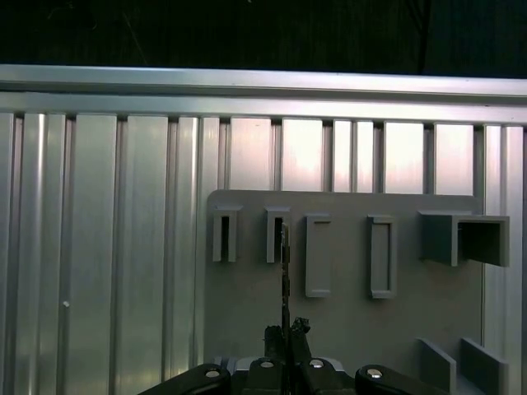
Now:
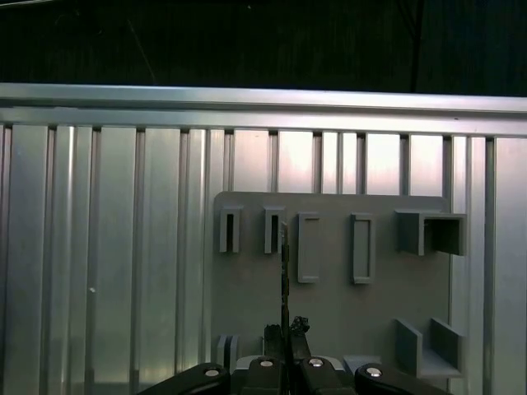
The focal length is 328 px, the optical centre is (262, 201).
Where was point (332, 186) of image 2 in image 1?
[344, 183]
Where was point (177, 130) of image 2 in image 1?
[164, 118]
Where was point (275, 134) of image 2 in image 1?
[278, 123]
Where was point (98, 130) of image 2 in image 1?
[73, 118]
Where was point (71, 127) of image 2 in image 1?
[41, 115]
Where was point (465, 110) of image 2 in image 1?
[500, 96]
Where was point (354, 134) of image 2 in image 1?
[370, 123]
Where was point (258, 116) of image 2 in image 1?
[259, 102]
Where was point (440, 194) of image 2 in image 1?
[470, 193]
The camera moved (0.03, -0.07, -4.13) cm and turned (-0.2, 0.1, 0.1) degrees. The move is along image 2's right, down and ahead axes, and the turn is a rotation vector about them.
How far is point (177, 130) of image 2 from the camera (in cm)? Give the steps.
Match in image 1: (164, 118)
Lens distortion: small
With the camera's turn undone = (164, 118) rotated by (0.2, -0.1, -0.1) degrees = (163, 117)
Disparity in x = 163 - 177 = -14 px
Pixels from centre = 163 - 262 = -99 px
Depth = (focal length · move right - pixels from centre · move ahead) / disparity = (328 · 0.03 - (-99) · (-4.13)) / (-14) = (9.84 - 408.87) / (-14) = -399.03 / (-14) = 28.5 cm
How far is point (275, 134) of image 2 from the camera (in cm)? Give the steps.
Match in image 1: (278, 123)
Lens distortion: small
With the camera's turn undone = (278, 123) rotated by (0.2, -0.1, -0.1) degrees = (277, 122)
Disparity in y = 122 - 134 = -12 px
Pixels from centre = 122 - 201 = -79 px
Depth = (focal length · move down - pixels from centre · move ahead) / disparity = (328 · (-0.07) - (-79) · (-4.13)) / (-12) = (-22.96 - 326.27) / (-12) = -349.23 / (-12) = 29.1 cm
